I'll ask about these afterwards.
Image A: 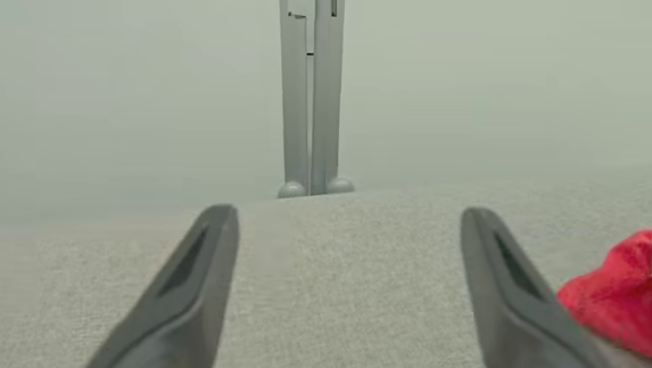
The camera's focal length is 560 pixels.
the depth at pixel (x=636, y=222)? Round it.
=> Around 0.43 meters.
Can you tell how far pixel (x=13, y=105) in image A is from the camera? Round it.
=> Close to 0.67 meters.
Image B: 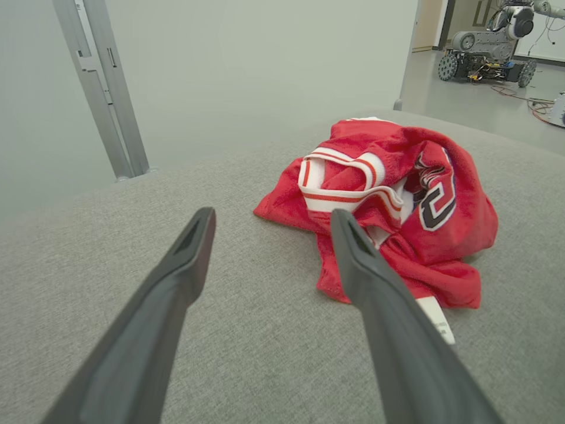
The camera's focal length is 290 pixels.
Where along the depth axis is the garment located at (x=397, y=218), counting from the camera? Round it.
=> About 0.21 meters from the camera.
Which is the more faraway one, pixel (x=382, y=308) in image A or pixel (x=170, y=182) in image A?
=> Pixel (x=170, y=182) in image A, I'd say.
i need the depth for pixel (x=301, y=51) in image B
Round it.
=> Looks like 0.77 meters.
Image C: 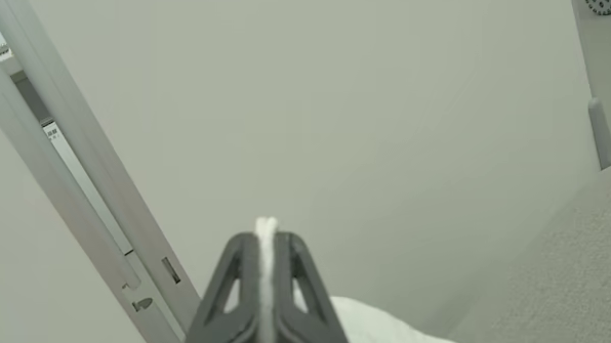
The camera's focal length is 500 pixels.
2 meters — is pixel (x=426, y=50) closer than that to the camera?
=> yes
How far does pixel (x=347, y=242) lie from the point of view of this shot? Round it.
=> I'd say 0.73 meters.
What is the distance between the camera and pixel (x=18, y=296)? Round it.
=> It's about 0.46 meters away.
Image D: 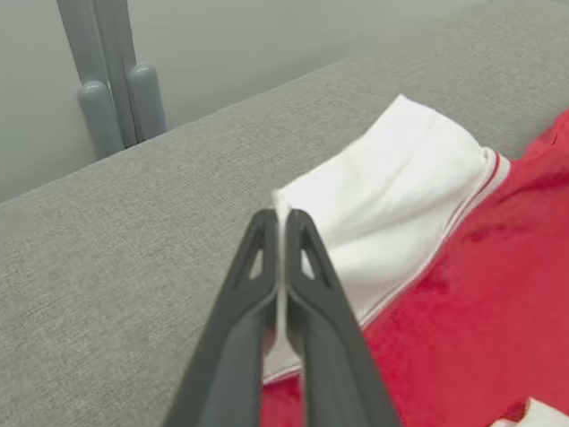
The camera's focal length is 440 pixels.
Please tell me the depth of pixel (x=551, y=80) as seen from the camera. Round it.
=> Depth: 0.44 meters.
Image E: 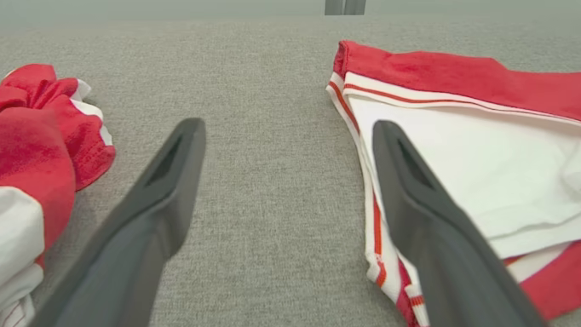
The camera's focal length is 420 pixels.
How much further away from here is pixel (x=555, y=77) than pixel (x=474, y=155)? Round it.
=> It's 0.06 meters deeper.
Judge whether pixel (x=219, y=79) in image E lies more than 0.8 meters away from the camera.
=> no
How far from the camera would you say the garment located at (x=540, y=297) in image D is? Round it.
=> Looks like 0.28 meters.
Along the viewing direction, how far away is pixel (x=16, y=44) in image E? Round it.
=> Pixel (x=16, y=44) in image E sits about 0.41 meters away.
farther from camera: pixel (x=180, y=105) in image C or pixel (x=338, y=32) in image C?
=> Pixel (x=338, y=32) in image C is the farther one.
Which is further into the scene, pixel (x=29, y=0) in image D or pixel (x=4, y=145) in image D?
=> It's pixel (x=4, y=145) in image D.
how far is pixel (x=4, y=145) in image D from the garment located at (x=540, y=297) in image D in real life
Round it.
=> Straight line: 0.59 meters.
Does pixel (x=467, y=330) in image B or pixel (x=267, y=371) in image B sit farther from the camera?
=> Pixel (x=467, y=330) in image B is deeper.
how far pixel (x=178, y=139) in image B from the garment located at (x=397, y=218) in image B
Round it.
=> About 0.61 meters.
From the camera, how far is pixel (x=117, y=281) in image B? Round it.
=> The camera is 0.22 meters from pixel (x=117, y=281) in image B.
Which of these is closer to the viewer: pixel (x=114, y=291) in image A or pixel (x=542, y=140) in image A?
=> The nearer one is pixel (x=114, y=291) in image A.
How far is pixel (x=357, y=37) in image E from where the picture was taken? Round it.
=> 0.41 meters or so.
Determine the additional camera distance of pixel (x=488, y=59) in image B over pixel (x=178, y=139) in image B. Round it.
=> Pixel (x=488, y=59) in image B sits 1.57 meters further back.
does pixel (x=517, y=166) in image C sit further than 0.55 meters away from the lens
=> yes
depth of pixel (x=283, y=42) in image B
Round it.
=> The depth is 0.73 meters.
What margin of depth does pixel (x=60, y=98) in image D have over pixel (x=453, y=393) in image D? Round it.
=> 0.30 meters more distance.
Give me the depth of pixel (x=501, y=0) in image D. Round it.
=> 0.57 meters or so.
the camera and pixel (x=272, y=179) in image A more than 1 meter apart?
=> no
